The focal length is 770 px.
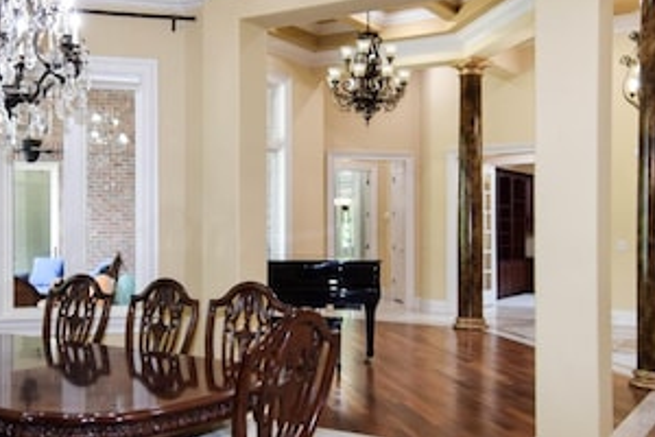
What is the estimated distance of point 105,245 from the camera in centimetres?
563

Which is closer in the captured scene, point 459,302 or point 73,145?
point 73,145

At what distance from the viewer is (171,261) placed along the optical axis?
18.4 ft

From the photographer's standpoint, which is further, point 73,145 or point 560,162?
point 73,145

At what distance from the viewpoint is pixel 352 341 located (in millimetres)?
8343

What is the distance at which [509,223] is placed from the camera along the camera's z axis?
1364 centimetres

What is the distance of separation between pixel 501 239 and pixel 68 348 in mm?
10579

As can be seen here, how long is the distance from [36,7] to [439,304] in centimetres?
805

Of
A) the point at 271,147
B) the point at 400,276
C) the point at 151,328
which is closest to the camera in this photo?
the point at 151,328

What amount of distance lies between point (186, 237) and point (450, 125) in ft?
18.8

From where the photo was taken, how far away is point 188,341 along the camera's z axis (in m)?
3.66

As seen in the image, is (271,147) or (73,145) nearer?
(73,145)

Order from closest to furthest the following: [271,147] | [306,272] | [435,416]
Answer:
[435,416], [306,272], [271,147]

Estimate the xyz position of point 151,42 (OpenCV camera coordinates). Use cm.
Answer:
(-128, -127, 564)

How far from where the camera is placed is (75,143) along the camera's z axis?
5.59 m

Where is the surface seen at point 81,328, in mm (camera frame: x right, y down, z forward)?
(-1244, 560, 3881)

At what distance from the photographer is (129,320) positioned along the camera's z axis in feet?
12.2

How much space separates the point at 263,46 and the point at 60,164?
172cm

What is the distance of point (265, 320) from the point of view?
131 inches

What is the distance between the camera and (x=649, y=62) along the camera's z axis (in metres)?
6.12

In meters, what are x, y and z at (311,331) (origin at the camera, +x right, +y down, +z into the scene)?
(-0.05, 0.33, 2.25)

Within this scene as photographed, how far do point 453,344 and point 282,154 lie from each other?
2963mm

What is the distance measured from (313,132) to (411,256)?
2.40m
